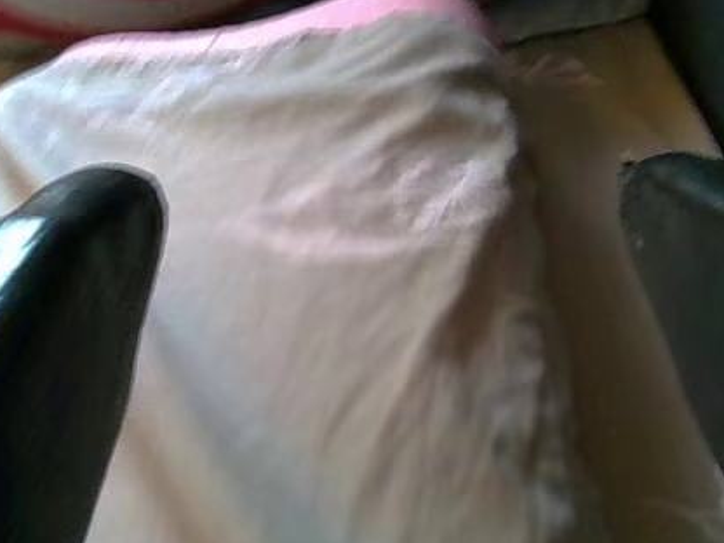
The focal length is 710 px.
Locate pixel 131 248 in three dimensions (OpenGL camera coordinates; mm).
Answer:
(-28, 3, -88)

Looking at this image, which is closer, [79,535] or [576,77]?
[79,535]

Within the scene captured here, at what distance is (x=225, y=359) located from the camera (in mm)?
268

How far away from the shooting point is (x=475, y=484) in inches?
8.62

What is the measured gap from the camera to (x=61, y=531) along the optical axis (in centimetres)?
7.2

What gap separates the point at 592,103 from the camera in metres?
0.57

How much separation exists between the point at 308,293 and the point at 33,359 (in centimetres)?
22.6

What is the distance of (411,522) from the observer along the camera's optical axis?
0.690 feet

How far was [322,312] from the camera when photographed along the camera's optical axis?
28.0 cm

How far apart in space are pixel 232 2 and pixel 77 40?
0.16 m

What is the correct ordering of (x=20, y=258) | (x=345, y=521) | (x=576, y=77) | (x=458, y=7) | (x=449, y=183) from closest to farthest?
(x=20, y=258) < (x=345, y=521) < (x=449, y=183) < (x=458, y=7) < (x=576, y=77)

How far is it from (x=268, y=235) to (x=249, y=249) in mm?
11

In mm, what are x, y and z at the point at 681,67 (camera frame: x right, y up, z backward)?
(269, 172, -573)

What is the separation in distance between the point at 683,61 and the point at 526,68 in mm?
129

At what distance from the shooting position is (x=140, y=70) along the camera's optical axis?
495 mm

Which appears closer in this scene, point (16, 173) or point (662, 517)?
point (662, 517)

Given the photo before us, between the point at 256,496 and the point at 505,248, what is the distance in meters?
0.15

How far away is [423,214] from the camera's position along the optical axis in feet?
1.02

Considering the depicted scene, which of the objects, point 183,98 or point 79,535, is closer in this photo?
point 79,535

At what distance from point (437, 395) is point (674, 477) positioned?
17.6 cm

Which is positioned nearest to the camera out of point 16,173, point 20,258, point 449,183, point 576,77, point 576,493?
point 20,258

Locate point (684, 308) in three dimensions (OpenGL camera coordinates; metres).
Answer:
(0.040, -0.005, -0.085)

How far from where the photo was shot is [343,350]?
262 millimetres
